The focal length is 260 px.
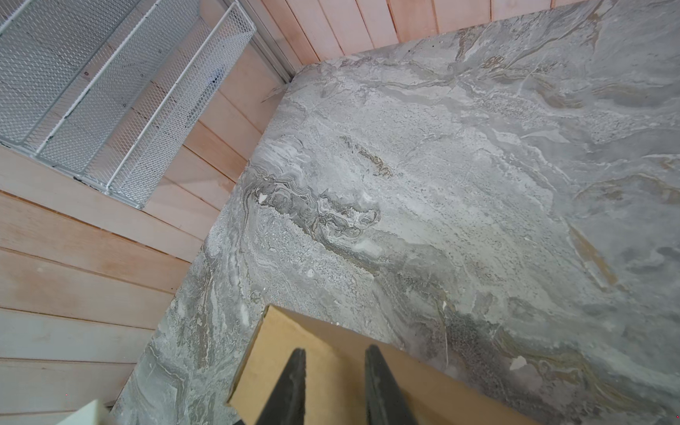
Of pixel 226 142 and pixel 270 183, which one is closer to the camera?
pixel 270 183

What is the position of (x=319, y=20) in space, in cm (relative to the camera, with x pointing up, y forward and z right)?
(33.2, 47.8, -3.8)

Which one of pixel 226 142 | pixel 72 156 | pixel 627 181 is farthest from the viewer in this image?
pixel 226 142

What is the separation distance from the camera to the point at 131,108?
0.414m

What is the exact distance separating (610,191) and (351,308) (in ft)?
0.803

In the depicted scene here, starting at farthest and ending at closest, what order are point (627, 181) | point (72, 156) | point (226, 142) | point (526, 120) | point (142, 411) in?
point (226, 142)
point (142, 411)
point (72, 156)
point (526, 120)
point (627, 181)

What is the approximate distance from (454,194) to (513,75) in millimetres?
154

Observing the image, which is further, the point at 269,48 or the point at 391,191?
the point at 269,48

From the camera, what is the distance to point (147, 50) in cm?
40.5

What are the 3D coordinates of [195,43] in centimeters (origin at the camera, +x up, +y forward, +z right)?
(28.5, 46.1, -25.9)

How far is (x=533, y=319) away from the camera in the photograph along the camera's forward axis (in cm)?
20.5

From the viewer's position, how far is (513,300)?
0.216 metres

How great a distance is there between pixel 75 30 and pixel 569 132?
60.3cm

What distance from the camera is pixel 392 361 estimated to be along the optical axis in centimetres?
14.8

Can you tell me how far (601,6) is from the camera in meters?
0.286

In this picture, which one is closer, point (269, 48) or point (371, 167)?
point (371, 167)

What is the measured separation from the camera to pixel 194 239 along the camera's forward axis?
54.7 cm

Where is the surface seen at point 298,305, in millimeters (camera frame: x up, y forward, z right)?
(-106, 318, -51)

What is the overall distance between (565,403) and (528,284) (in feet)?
0.244

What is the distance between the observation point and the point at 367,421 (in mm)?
88

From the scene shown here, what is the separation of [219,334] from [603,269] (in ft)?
1.365

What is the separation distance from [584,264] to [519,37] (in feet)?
0.871

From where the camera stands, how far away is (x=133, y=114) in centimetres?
41.8
